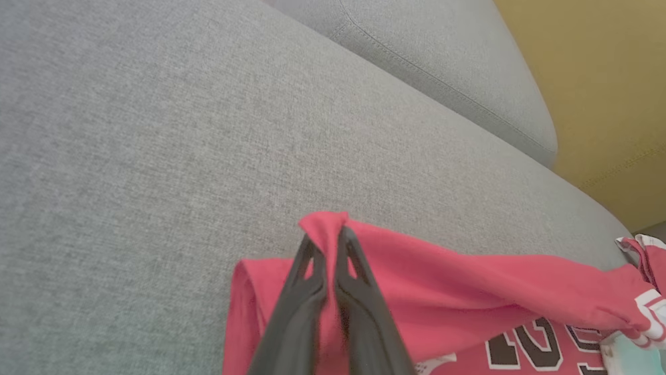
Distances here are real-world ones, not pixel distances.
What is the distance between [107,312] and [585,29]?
0.983 meters

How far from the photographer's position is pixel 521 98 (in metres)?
0.651

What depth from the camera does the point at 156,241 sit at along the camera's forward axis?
0.127 m

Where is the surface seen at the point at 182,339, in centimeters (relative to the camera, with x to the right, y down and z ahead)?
(-5.5, 5.6, 11.4)

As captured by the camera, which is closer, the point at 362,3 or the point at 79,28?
the point at 79,28

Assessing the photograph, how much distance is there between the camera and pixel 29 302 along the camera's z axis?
0.098 metres

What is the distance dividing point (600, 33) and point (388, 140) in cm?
75.7

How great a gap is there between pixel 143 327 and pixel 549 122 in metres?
0.798

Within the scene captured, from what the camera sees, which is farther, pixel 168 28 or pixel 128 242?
pixel 168 28

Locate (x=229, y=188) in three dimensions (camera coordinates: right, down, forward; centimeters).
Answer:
(-5.0, 0.1, 15.7)

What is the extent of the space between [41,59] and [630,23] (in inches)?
36.76

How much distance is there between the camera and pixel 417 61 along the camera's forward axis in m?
0.499

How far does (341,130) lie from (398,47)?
0.318 metres

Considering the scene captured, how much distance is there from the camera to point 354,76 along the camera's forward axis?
0.280 m

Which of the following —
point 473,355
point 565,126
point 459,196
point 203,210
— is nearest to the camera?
point 203,210

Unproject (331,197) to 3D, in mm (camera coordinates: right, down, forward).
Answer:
(-1, 6, 187)

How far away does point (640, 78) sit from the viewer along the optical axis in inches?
24.11

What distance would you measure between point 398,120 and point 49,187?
0.231m

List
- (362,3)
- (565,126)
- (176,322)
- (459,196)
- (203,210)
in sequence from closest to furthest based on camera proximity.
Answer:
(176,322) → (203,210) → (459,196) → (362,3) → (565,126)

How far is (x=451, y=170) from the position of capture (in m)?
0.275

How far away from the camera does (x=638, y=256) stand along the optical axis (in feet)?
1.264

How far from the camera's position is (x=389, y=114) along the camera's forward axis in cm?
27.5

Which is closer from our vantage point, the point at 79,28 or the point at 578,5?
the point at 79,28
